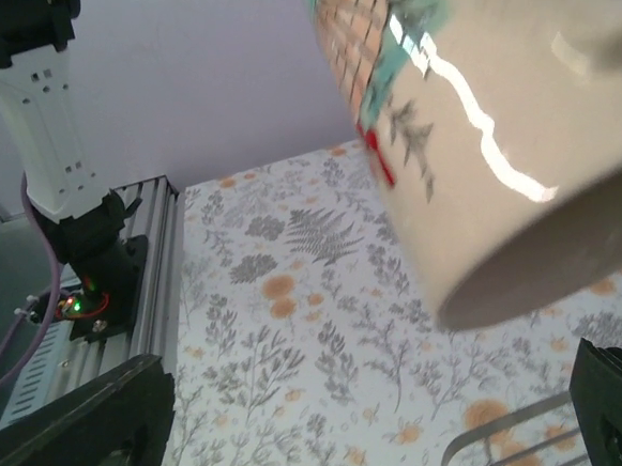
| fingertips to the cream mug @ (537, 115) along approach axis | 0.011 metres |
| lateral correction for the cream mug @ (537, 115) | Right |
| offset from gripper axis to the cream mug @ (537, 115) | Right 0.027 metres; up 0.053 metres |
